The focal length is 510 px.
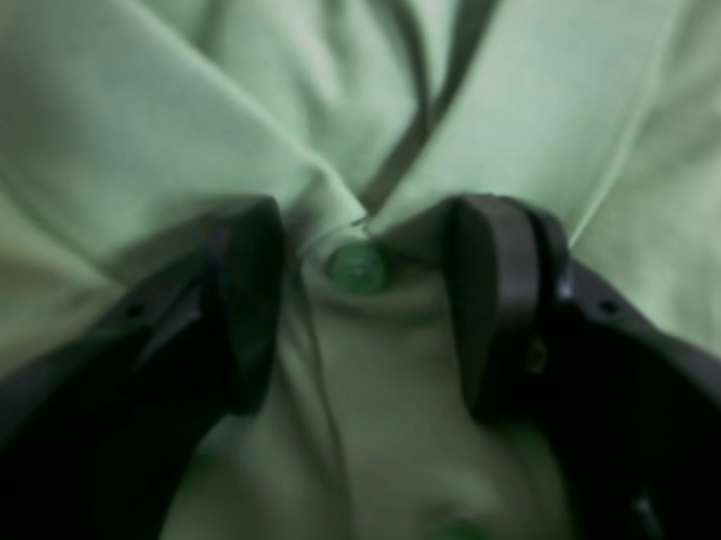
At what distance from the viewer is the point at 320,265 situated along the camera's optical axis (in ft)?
0.36

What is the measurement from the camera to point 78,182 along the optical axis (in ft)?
0.37

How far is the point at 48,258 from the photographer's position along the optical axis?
4.49 inches

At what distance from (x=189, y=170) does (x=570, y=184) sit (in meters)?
0.09

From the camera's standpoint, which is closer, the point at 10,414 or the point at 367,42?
the point at 10,414

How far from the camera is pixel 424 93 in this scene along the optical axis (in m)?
0.12

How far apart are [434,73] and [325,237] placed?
4.5 cm

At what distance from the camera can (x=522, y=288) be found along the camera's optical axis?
0.08 metres

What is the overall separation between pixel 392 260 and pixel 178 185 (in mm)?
50

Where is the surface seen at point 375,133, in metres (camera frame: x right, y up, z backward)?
(0.004, 0.031, -0.114)

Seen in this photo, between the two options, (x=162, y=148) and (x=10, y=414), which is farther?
(x=162, y=148)

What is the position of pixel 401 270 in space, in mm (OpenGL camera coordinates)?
(9, 0, -113)

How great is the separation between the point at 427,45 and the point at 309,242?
5.3 cm

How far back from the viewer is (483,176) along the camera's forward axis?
0.11 meters

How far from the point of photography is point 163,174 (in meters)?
0.11

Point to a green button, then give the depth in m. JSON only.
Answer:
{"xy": [356, 267], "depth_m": 0.111}

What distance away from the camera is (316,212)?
11.1cm
